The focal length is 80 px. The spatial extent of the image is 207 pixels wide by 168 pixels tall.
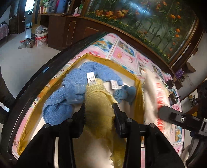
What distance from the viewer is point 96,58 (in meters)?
0.222

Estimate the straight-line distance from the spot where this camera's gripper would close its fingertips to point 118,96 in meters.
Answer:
0.067

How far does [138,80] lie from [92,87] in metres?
0.167

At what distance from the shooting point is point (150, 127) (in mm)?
61

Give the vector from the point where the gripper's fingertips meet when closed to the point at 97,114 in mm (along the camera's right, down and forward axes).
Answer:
(-2, 2, -38)

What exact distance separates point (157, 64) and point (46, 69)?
2.598ft

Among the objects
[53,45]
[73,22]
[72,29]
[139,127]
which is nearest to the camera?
[139,127]

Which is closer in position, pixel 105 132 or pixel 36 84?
pixel 105 132

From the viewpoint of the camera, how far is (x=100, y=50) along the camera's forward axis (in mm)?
312

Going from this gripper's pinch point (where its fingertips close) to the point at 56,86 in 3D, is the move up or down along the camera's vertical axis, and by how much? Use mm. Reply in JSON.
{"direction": "up", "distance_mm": 31}

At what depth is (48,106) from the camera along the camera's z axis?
0.111m

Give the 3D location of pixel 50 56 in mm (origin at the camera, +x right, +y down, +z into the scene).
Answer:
(-901, -524, 1185)

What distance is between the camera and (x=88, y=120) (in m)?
0.090

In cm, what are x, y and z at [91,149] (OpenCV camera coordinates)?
(-1.5, 12.1, 11.2)

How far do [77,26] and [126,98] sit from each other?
55.29 inches

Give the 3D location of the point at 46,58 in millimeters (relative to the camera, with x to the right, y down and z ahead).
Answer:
(-920, -455, 1128)

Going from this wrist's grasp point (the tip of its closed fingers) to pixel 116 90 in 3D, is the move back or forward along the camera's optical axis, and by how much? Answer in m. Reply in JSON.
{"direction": "forward", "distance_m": 0.053}

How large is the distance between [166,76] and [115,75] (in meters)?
0.622

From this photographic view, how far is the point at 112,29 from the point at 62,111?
126.7 centimetres

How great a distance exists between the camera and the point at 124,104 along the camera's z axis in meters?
0.198

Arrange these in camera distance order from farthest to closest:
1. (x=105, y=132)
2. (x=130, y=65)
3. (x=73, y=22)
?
1. (x=73, y=22)
2. (x=130, y=65)
3. (x=105, y=132)

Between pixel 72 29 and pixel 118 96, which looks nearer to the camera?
pixel 118 96

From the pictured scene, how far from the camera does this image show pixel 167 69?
43.93 inches

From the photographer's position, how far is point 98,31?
1.067 metres

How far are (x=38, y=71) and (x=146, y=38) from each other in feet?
4.711

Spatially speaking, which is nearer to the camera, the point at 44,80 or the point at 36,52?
the point at 44,80

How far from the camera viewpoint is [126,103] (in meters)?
0.202
